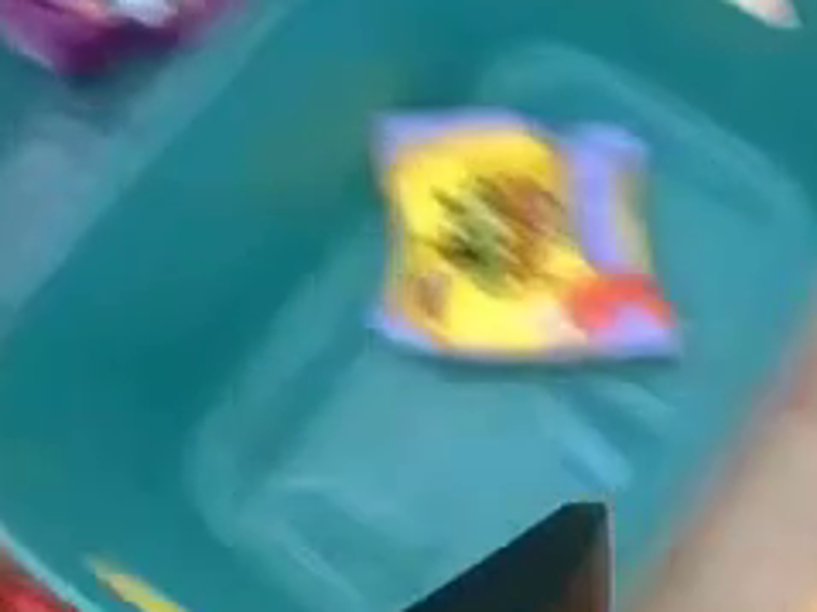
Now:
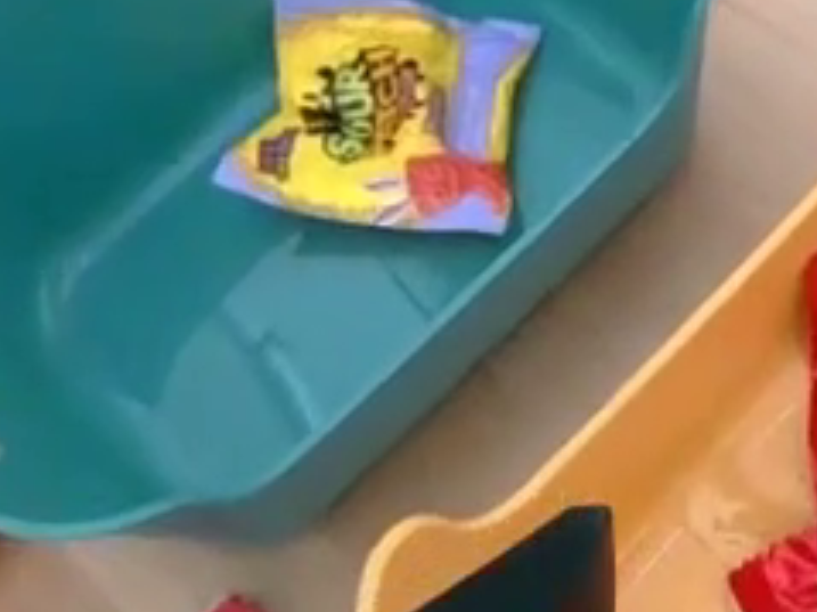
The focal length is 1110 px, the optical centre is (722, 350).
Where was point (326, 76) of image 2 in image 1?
[454, 209]
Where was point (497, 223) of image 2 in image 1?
[668, 344]
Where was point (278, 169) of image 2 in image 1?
[439, 314]
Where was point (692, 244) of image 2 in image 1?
out of view
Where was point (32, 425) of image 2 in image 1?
out of view
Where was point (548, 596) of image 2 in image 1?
on the gripper
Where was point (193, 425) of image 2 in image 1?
[393, 588]
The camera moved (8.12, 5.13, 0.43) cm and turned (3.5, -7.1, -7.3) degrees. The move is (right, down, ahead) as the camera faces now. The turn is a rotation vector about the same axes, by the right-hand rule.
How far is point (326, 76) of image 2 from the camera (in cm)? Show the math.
Match in image 1: (454, 209)
Lens distortion: small
With the camera's turn undone = (454, 209) rotated by (-3.5, 7.1, 7.3) degrees = (612, 256)
Disparity in x = 612 - 326 = 286 px
Pixels from centre = 612 - 722 = -110 px
Depth = (focal length * move right - pixels from centre * move ahead) / disparity = (1110 * 8.12 - (-110) * 0.43) / 286 = (9013.2 - (-47.3)) / 286 = 9060.5 / 286 = 31.7 cm
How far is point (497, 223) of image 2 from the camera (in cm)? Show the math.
Match in image 1: (668, 344)
Lens distortion: small
With the camera's turn undone = (668, 344) rotated by (-3.5, 7.1, 7.3) degrees = (802, 414)
Disparity in x = 802 - 497 = 305 px
Pixels from centre = 802 - 722 = 80 px
Depth = (focal length * move right - pixels from centre * move ahead) / disparity = (1110 * 8.12 - 80 * 0.43) / 305 = (9013.2 - 34.4) / 305 = 8978.8 / 305 = 29.4 cm
